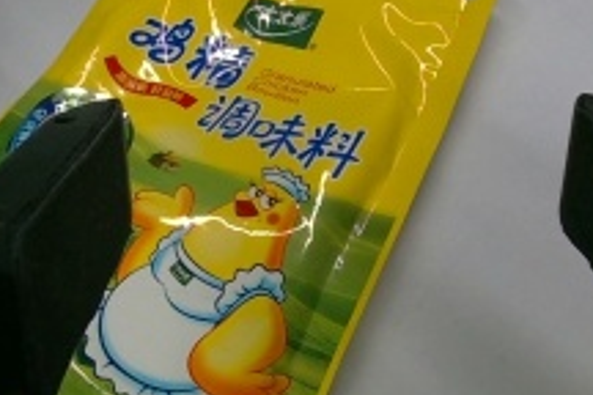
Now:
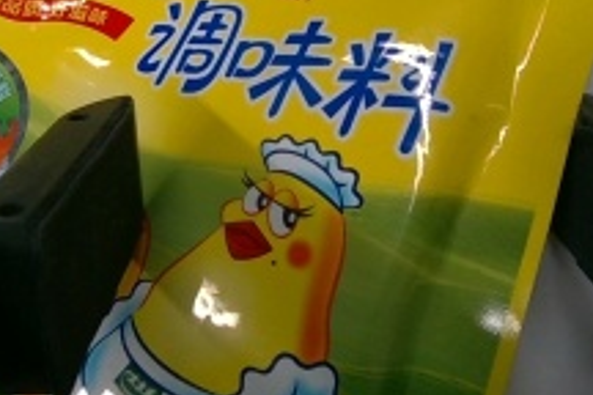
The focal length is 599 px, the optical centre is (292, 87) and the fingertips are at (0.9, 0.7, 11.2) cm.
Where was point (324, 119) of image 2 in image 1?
[296, 161]
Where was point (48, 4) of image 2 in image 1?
[150, 85]
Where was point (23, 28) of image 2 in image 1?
[135, 96]
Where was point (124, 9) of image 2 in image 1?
[193, 94]
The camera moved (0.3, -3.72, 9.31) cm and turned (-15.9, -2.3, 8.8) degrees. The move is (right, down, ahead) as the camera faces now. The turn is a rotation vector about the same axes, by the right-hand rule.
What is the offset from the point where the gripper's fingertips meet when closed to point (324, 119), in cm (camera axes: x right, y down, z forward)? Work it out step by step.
In image 1: (296, 161)
Lens distortion: small
Without the rotation = (296, 161) rotated by (15.9, 2.3, -8.8) degrees = (319, -9)
Shift in y = -9 - 119 = -128 px
Pixels from centre = -9 - 87 = -96 px
Depth = (focal length * move down - pixels from centre * move ahead) / shift = (599 * (-3.72) - (-96) * 9.31) / (-128) = (-2228.28 - (-893.76)) / (-128) = -1334.52 / (-128) = 10.4 cm
Right of the camera = (x - centre x) * depth / focal length = (324 - 292) * 10.4 / 599 = 0.6 cm
Down from the camera = (y - centre y) * depth / focal length = (119 - 87) * 10.4 / 599 = 0.6 cm
Offset = (right, down, depth) - fingertips = (0.6, 0.6, 10.4) - (0.9, 0.7, 11.2) = (-0.3, -0.1, -0.8) cm
If I closed now, would that point be between the fingertips? yes
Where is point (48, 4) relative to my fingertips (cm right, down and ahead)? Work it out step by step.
In image 1: (150, 85)
Lens distortion: small
Without the rotation = (150, 85) rotated by (15.9, 2.3, -8.8) degrees = (159, -63)
Shift in x = 159 - 48 = 111 px
Pixels from centre = 159 - 292 = -133 px
Depth = (focal length * move right - pixels from centre * move ahead) / shift = (599 * 0.3 - (-133) * 9.31) / 111 = (179.7 - (-1238.23)) / 111 = 1417.93 / 111 = 12.8 cm
Right of the camera = (x - centre x) * depth / focal length = (48 - 292) * 12.8 / 599 = -5.2 cm
Down from the camera = (y - centre y) * depth / focal length = (4 - 87) * 12.8 / 599 = -1.8 cm
Offset = (right, down, depth) - fingertips = (-5.2, -1.8, 12.8) - (0.9, 0.7, 11.2) = (-6.1, -2.5, 1.6) cm
If I closed now, would that point be between the fingertips? no
